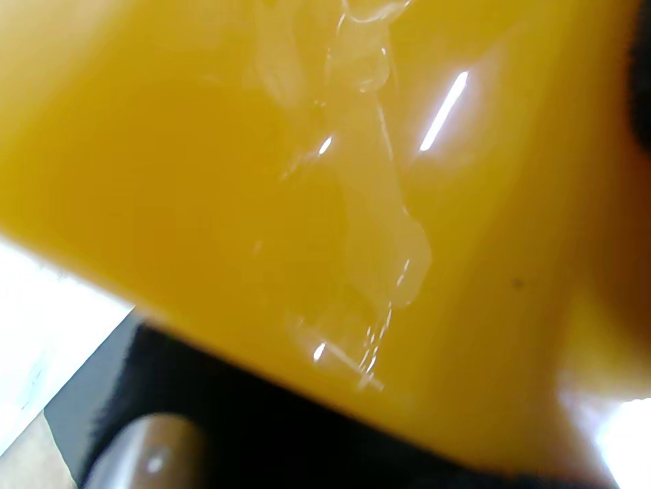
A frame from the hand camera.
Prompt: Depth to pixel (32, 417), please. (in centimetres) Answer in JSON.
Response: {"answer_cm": 50}

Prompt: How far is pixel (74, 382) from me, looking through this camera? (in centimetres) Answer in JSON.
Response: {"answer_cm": 52}

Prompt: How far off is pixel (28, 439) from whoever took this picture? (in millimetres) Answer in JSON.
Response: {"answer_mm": 512}

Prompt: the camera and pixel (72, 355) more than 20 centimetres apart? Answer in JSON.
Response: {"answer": true}

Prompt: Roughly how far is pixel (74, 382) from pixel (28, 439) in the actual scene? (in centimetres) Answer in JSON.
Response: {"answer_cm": 9}

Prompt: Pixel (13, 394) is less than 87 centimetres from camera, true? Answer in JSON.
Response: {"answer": true}

